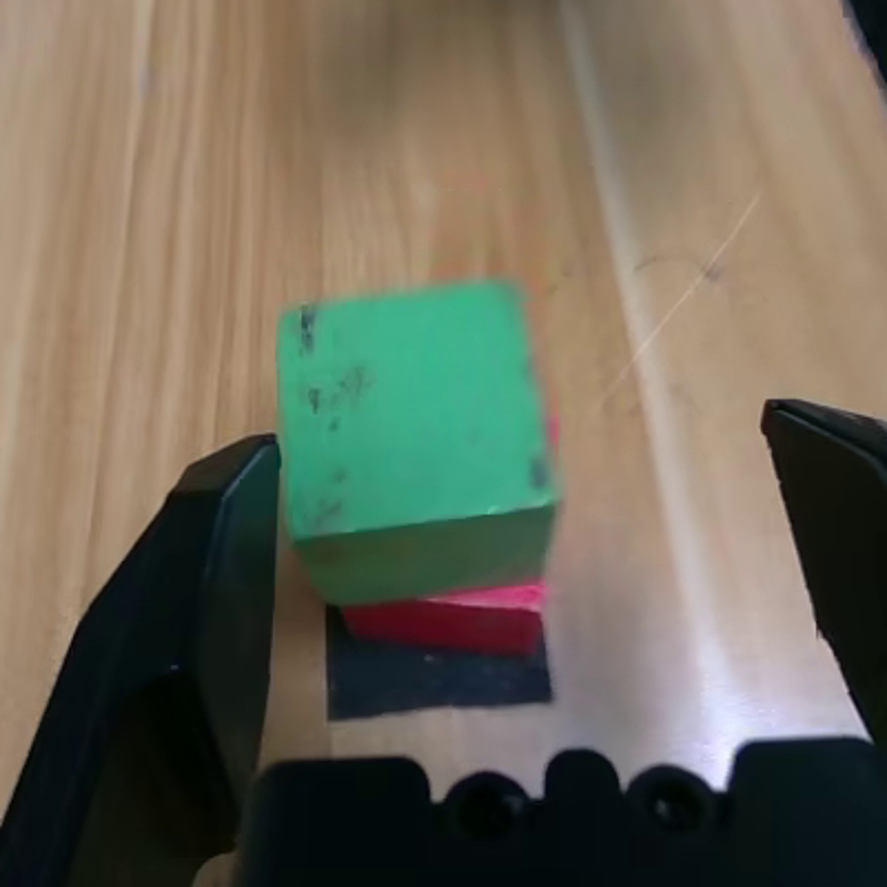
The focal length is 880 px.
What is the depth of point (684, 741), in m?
0.187
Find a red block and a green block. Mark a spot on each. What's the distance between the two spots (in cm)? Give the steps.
Red block: pixel (477, 619), depth: about 17.3 cm
Green block: pixel (420, 464), depth: about 13.5 cm
Difference across the image: about 3.5 cm
Depth difference = 17.3 - 13.5 = 3.8 cm
Straight-line distance = sqrt(difference across the image^2 + depth difference^2) = sqrt(3.5^2 + 3.8^2) = 5.2 cm
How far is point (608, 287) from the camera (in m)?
0.240
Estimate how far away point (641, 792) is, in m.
0.061
